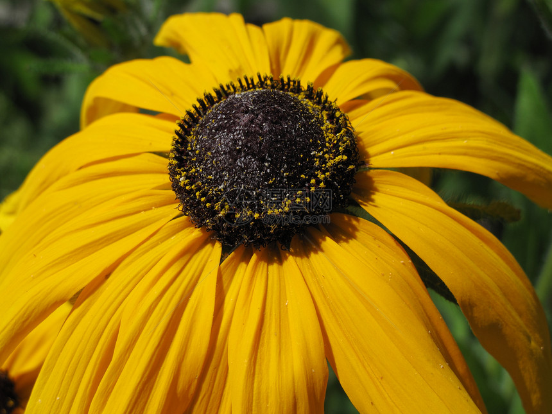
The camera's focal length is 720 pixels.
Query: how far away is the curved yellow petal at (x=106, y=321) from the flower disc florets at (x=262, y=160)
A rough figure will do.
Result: 2 centimetres
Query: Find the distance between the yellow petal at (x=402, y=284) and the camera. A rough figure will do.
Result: 7 centimetres
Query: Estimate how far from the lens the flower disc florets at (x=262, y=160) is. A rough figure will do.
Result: 8 centimetres
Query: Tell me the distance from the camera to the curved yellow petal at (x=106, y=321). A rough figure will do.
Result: 7 centimetres
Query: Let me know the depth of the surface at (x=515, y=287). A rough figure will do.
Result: 8 centimetres
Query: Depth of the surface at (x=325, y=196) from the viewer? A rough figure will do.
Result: 8 centimetres
